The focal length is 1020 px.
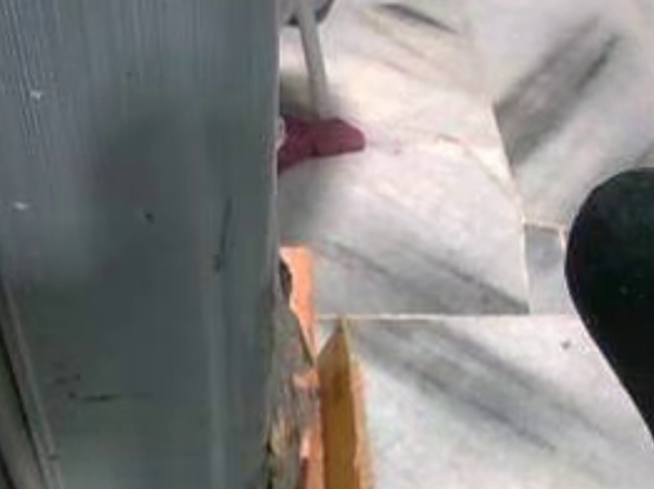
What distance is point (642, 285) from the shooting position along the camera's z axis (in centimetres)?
9.5

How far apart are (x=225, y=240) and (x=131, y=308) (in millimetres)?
16

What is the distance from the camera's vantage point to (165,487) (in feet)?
0.495

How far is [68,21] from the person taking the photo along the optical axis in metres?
0.087

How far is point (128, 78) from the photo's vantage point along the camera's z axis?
93 mm

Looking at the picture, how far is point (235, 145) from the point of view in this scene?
10.2cm

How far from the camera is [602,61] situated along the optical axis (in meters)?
1.228

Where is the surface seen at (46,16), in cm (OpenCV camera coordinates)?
(-2.5, -2.0, 8.6)

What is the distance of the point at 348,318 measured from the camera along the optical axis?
1002mm

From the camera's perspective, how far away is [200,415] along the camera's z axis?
0.133 m

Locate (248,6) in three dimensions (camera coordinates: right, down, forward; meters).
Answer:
(-0.007, -0.022, 0.092)

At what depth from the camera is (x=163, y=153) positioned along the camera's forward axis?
0.100 m

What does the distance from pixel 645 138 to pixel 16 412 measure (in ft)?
3.606

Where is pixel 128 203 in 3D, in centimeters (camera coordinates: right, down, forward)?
(-2.1, -0.4, 10.4)
